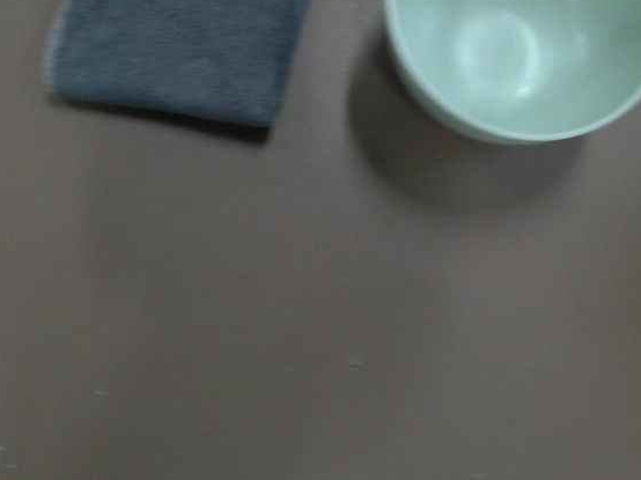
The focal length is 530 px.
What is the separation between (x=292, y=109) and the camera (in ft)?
0.963

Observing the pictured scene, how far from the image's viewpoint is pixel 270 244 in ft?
0.933

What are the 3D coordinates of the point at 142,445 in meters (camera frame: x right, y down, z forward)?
(-0.090, 0.104, 0.272)

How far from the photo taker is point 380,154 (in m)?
0.292

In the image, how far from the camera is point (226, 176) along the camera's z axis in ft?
0.943

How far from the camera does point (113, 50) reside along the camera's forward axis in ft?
0.931

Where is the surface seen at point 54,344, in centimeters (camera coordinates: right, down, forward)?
(-13.7, 5.4, 27.5)

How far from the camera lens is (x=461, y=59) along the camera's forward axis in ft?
0.975

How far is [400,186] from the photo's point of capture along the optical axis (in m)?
0.291

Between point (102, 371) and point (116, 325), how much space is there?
24mm

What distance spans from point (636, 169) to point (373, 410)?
7.72 inches

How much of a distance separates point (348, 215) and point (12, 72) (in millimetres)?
200

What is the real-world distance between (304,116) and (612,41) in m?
0.166

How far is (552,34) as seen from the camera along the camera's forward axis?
302 millimetres

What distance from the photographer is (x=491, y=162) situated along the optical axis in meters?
0.295

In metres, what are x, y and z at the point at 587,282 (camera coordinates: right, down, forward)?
(0.143, 0.023, 0.289)

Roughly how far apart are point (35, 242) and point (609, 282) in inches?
12.05
